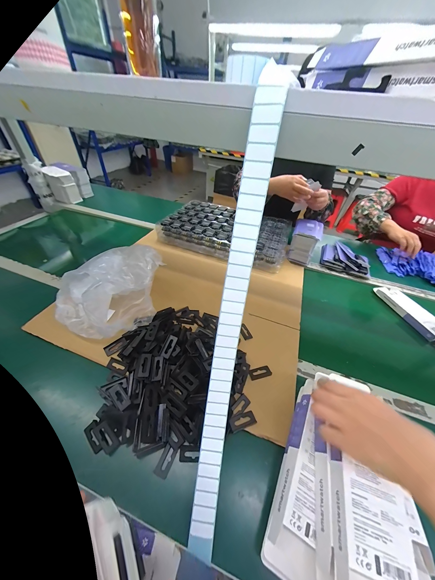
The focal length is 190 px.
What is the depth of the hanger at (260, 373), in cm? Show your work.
Opposite edges: (249, 376), (270, 370)
True size: about 4.8 cm
Size in the image = sqrt((270 - 249)^2 + (376 - 370)^2) = 22 px
Distance = focal length * true size / size in the image = 190 * 4.8 / 22 = 41.5 cm
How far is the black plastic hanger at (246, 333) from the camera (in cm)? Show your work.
Opposite edges: (242, 323), (251, 339)
True size: about 4.6 cm
Size in the image = sqrt((251 - 242)^2 + (339 - 323)^2) = 18 px
Distance = focal length * true size / size in the image = 190 * 4.6 / 18 = 48.6 cm
